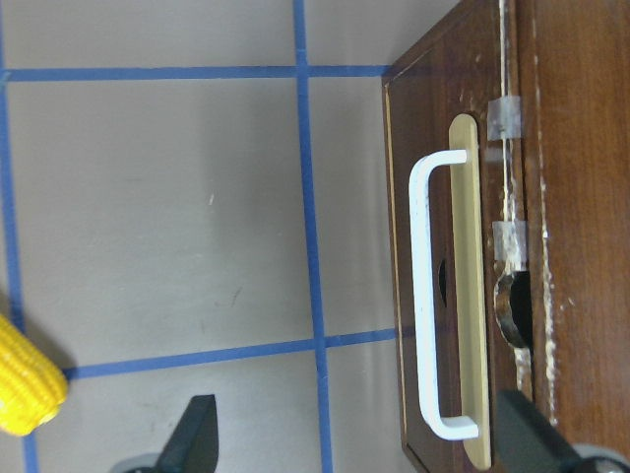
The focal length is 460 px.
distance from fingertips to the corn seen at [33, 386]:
0.281 m.
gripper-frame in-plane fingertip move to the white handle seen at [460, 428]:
Right 0.067 m / down 0.059 m.
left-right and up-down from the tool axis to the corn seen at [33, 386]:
Left 0.220 m / down 0.069 m.
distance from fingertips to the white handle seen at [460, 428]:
0.126 m.
